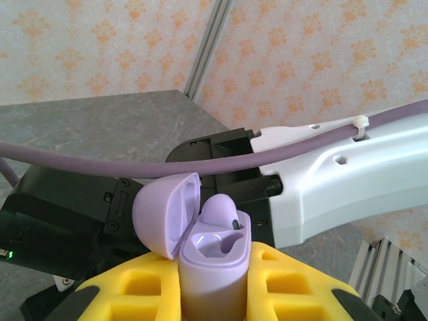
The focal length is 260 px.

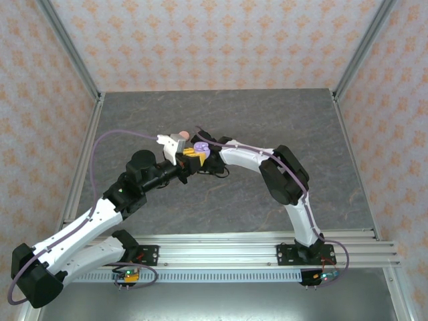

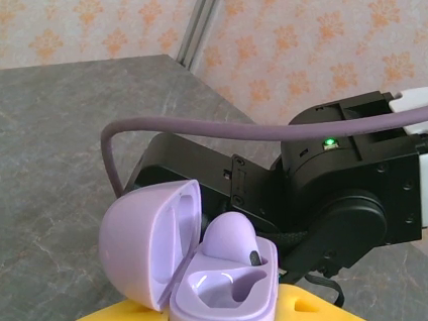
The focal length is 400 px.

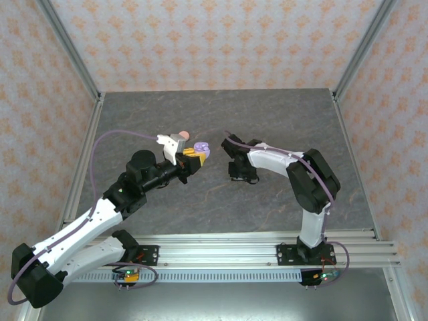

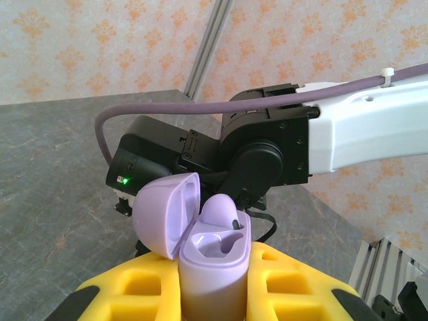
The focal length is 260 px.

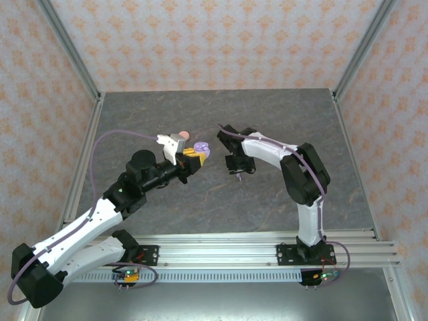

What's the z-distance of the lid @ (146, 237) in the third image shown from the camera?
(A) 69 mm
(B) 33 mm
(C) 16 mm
(A)
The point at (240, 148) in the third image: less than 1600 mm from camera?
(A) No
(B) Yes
(B)
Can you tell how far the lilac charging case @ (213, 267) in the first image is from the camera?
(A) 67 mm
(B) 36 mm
(A)
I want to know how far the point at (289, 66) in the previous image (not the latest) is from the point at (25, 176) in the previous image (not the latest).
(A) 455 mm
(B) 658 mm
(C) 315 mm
(B)
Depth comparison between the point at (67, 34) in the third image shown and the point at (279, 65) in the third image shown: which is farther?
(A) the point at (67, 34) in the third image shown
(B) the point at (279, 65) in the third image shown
(B)
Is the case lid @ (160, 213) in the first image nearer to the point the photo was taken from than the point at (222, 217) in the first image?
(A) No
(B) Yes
(B)
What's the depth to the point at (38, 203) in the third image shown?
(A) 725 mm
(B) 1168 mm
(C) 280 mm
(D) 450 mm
(D)
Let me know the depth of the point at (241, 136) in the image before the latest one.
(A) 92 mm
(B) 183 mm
(B)
